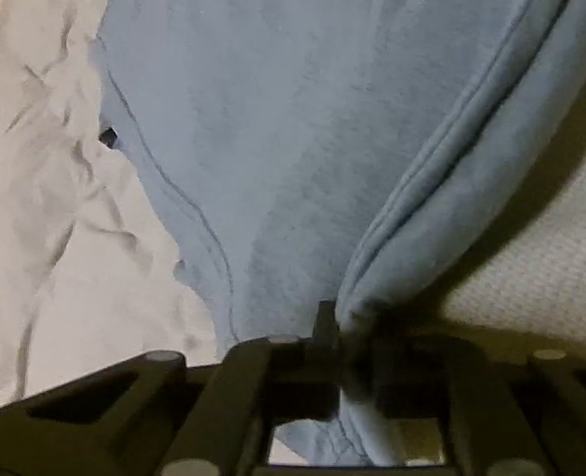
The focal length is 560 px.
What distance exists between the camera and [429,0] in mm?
145

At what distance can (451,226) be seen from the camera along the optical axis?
133 millimetres

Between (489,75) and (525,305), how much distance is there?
0.055 metres

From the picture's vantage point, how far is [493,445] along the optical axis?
67 mm

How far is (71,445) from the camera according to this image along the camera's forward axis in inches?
2.76

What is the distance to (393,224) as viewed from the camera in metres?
0.144

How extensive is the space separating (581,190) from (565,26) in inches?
1.51

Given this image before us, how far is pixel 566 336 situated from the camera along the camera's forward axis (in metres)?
0.113

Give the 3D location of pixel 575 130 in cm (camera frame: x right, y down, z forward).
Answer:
(6.7, -2.5, 12.0)

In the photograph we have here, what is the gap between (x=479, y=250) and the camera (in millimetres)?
136

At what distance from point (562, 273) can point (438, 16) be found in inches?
3.04

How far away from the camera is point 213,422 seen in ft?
0.250

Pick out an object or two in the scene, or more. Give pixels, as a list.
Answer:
- rumpled grey sheet (16, 123)

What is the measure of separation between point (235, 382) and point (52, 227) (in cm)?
51.1

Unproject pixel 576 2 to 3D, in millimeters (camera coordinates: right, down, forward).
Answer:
(65, -54, 109)
